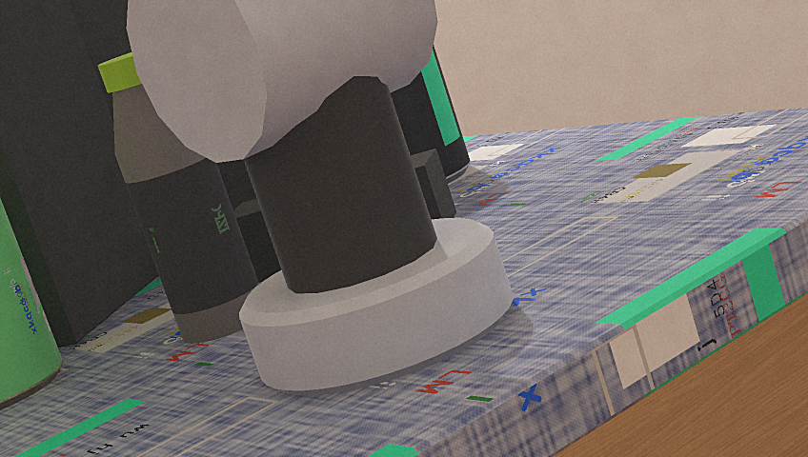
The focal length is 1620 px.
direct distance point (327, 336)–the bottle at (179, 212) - 6.3 inches
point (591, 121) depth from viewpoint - 136.8 inches
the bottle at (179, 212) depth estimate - 29.1 inches
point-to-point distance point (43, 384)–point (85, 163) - 6.1 inches
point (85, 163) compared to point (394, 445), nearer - Point (394, 445)
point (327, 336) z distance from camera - 23.8 inches
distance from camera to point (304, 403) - 24.3 inches
